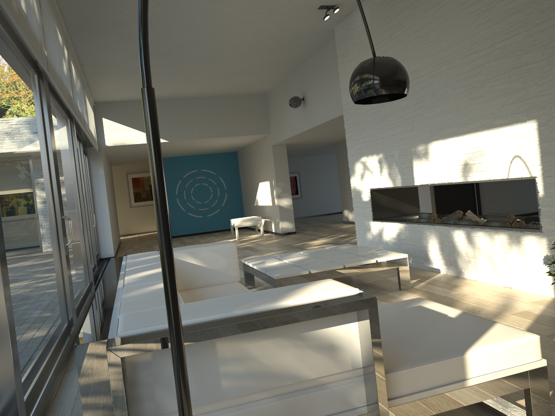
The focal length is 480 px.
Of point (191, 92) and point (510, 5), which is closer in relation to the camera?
point (510, 5)

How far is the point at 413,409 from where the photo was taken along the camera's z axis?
157 centimetres

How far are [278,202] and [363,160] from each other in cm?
446

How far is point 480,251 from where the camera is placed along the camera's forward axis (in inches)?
163

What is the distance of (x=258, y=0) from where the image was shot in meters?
5.20

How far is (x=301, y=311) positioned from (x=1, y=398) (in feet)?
4.61

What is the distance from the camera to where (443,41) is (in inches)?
169

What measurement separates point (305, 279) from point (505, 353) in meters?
2.32

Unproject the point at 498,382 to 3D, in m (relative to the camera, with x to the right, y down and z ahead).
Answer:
(0.77, 0.63, 1.67)

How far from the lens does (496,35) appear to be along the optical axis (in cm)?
370

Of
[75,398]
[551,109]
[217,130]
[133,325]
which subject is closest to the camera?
[133,325]

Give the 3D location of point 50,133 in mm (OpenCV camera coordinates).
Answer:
(-1741, -523, 3680)

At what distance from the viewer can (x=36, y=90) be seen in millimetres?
3527

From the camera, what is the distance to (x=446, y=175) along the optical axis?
14.7ft

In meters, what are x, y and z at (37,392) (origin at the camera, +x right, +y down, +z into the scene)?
(-1.22, 0.97, 2.44)

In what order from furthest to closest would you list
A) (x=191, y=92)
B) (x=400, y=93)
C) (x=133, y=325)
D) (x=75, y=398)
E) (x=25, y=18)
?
1. (x=191, y=92)
2. (x=25, y=18)
3. (x=75, y=398)
4. (x=400, y=93)
5. (x=133, y=325)

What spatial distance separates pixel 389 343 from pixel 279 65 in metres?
6.83

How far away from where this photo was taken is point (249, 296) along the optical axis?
5.25ft

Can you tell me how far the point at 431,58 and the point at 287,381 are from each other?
3843 mm

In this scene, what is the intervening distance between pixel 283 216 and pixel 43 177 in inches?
283

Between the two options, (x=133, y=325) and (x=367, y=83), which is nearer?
(x=133, y=325)

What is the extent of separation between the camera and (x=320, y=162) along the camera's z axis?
1545 centimetres
